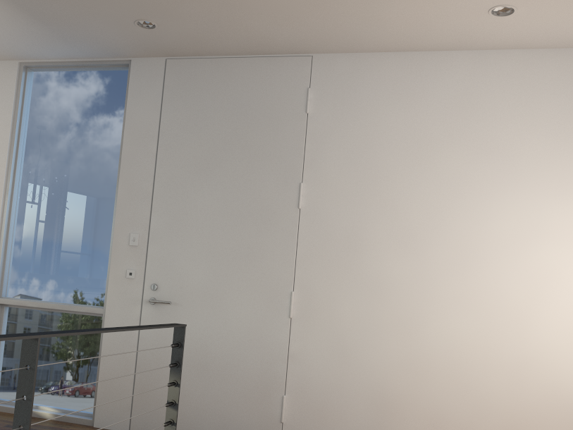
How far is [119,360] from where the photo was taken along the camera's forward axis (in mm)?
3552

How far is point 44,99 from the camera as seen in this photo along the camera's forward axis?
4.00 meters

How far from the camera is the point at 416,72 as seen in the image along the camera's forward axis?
3.37 metres

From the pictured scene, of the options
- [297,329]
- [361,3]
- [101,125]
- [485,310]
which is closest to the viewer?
[361,3]

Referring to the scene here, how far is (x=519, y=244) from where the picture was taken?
3.12 metres

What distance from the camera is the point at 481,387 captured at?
3069mm

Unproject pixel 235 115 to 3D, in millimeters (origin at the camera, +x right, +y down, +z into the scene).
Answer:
(-290, -563, 3584)

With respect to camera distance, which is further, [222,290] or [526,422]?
[222,290]

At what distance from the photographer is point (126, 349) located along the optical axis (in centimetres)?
355

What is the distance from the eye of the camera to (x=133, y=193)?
3.68 metres

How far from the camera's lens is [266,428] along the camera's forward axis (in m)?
3.29

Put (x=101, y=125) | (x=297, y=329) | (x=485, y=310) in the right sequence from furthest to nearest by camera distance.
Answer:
(x=101, y=125)
(x=297, y=329)
(x=485, y=310)

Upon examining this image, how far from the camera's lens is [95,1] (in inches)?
121

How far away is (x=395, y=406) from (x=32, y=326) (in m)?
2.26

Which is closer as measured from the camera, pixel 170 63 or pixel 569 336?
pixel 569 336

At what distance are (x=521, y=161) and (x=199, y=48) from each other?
185cm

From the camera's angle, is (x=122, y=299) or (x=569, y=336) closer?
(x=569, y=336)

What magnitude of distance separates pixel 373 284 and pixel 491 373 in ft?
2.38

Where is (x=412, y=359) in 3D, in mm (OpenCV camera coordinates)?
(642, 734, 3165)

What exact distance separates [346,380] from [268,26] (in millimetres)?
1860

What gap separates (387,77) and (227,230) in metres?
1.21

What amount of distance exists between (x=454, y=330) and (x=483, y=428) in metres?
0.49

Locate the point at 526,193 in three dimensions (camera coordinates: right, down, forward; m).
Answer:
(1.20, -0.11, 3.15)
